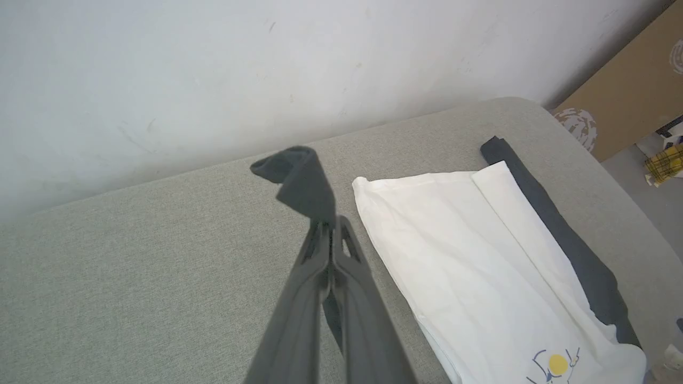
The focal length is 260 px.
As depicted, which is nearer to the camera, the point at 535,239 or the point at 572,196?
the point at 535,239

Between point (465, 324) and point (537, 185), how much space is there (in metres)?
0.287

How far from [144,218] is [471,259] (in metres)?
0.423

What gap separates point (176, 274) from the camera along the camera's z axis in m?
0.287

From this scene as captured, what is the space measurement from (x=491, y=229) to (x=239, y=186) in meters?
0.369

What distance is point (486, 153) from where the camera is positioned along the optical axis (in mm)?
485

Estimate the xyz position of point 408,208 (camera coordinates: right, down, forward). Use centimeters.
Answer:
(9.9, 3.2, 38.2)

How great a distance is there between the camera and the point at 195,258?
0.984ft

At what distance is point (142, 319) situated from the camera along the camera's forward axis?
0.851 ft

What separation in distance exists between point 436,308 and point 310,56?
0.387 m

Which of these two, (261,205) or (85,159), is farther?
(85,159)

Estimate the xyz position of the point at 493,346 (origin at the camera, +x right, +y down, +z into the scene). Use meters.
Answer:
(0.181, 0.188, 0.303)

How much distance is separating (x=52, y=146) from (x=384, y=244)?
0.518 m

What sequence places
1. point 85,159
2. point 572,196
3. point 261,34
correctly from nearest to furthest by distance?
point 261,34
point 85,159
point 572,196

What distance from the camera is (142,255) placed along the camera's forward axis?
0.294 m

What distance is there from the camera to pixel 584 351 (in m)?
0.325

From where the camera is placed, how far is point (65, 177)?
1.432 ft

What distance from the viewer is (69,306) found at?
255 millimetres

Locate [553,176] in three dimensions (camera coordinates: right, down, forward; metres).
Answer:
(0.415, -0.021, 0.499)

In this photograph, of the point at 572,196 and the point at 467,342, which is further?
the point at 572,196

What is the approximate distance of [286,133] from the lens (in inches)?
20.71

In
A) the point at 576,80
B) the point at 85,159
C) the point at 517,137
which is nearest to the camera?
the point at 85,159

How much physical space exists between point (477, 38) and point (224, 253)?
541 mm
